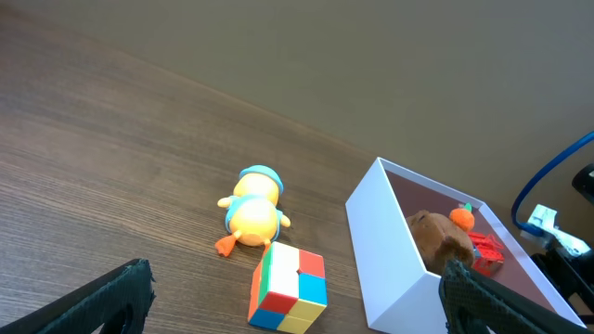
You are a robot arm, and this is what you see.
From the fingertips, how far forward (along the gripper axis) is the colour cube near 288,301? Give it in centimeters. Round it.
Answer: 9 centimeters
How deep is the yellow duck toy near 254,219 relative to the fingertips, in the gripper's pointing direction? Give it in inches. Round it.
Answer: 7 inches
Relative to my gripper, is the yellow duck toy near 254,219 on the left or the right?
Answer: left
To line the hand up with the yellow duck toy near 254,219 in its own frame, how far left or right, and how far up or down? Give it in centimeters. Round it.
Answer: 4 centimeters to the left; 10 centimeters down
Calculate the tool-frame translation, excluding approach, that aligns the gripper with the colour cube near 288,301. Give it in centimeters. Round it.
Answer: 1 centimeter to the left; 12 centimeters down
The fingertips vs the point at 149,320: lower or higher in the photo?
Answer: higher
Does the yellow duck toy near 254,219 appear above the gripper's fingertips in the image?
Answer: yes
